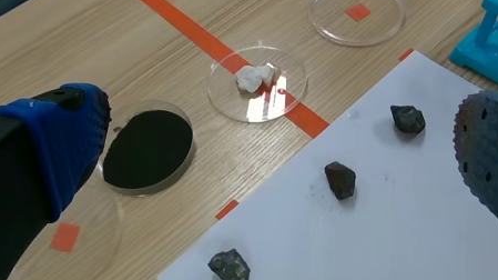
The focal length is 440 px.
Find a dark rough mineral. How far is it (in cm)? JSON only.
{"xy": [226, 266], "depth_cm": 28.6}
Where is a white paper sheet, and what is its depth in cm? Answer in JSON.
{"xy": [404, 271], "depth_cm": 28.7}
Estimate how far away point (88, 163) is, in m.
0.105
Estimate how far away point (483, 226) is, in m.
0.297
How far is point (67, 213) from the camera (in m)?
0.347
